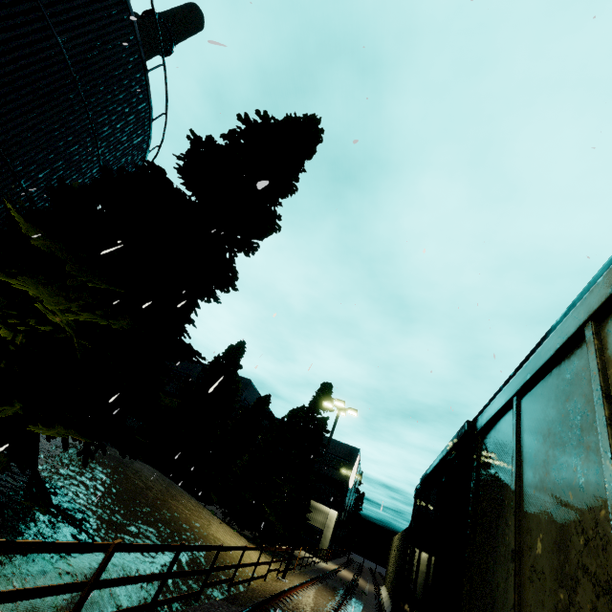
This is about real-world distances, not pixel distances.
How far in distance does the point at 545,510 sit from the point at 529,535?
1.05ft

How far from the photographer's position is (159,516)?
12.6 metres

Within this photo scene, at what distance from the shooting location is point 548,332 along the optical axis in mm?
2688

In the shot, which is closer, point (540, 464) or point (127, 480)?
point (540, 464)

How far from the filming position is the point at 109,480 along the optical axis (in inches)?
512

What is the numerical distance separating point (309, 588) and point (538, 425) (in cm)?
2086

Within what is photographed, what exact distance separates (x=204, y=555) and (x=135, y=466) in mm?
10552

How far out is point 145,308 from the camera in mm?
8531

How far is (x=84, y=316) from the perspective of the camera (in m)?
6.66

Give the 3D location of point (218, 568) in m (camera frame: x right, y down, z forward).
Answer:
(-2.79, 8.37, 9.76)

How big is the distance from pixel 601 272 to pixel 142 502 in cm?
1664

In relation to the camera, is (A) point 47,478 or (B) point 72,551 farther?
(A) point 47,478

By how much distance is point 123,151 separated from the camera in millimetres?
12977

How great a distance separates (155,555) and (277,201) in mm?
12658

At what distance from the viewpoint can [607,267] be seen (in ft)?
6.64

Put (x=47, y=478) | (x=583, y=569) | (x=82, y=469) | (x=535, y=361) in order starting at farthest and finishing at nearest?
(x=82, y=469)
(x=47, y=478)
(x=535, y=361)
(x=583, y=569)

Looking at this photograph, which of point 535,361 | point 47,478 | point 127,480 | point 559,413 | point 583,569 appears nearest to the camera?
point 583,569

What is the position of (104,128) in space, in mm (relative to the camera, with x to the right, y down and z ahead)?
(-7400, -6521, 11250)

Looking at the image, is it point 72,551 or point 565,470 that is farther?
point 72,551

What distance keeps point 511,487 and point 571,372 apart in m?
1.34

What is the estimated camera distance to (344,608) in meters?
16.4

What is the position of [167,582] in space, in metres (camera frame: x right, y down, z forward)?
(-3.70, 7.41, 8.19)

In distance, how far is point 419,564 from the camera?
253 inches
